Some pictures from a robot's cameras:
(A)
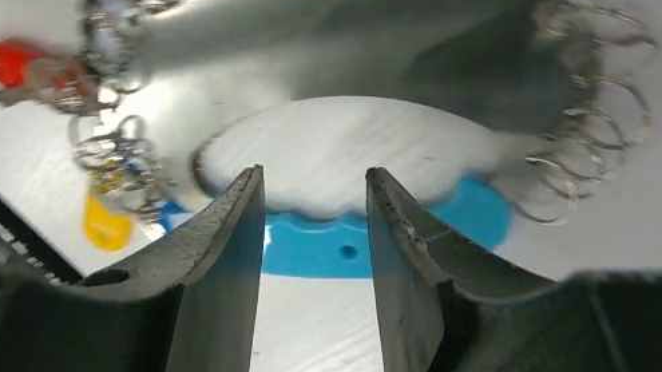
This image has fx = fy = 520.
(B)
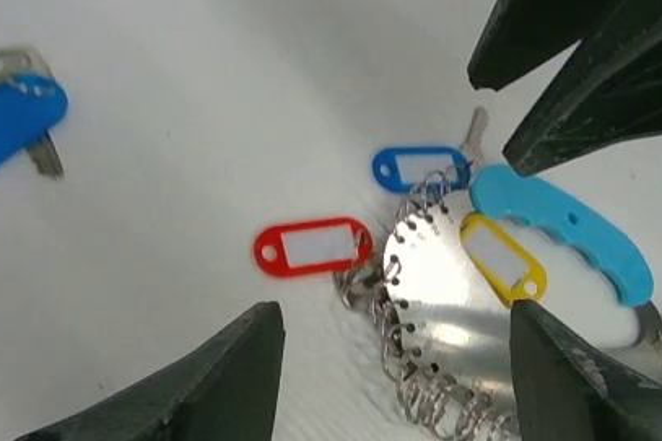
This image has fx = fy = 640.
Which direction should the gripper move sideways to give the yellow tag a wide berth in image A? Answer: right
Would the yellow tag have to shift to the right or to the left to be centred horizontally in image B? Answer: left
